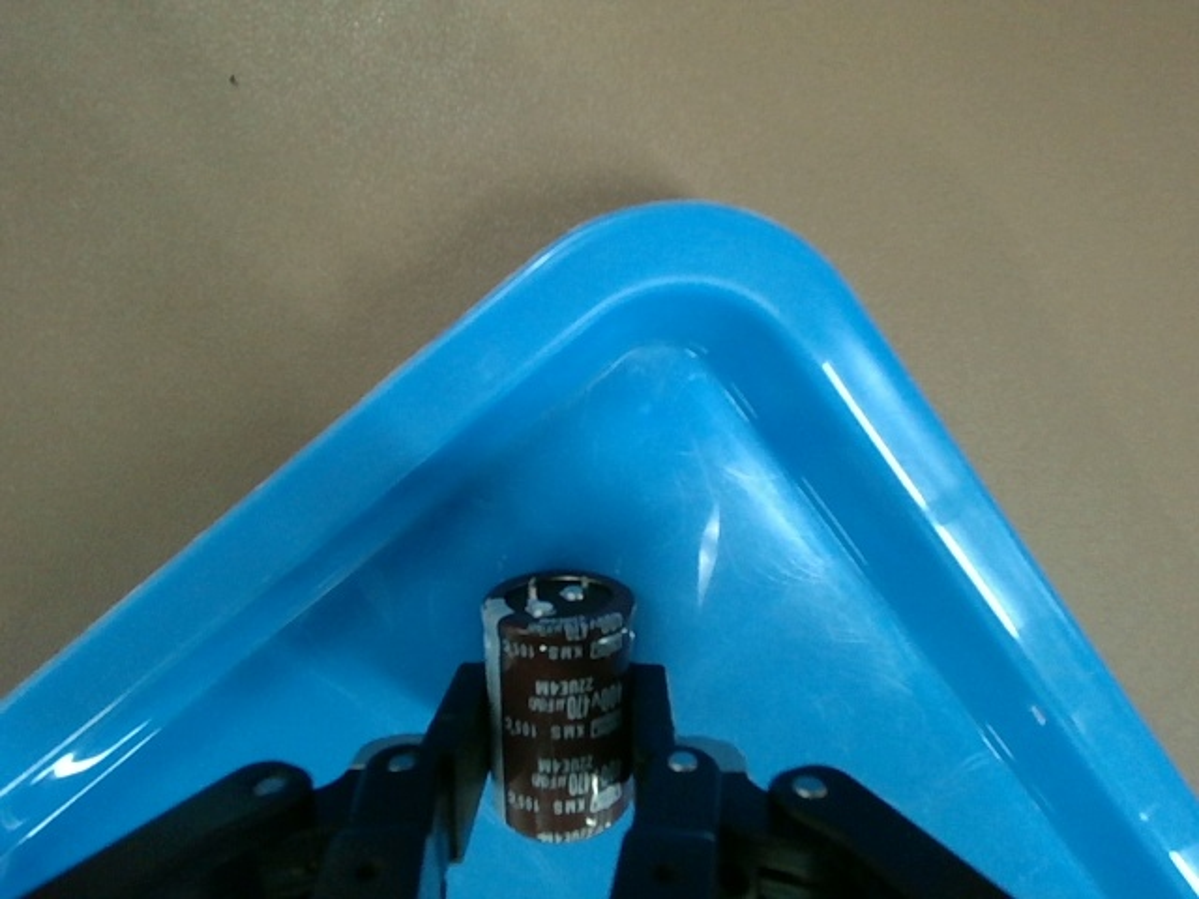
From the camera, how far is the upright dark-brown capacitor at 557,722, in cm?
About 13.6 cm.

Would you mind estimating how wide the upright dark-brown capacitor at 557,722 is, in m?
About 0.027 m.

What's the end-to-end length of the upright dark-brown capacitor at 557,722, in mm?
About 52 mm.

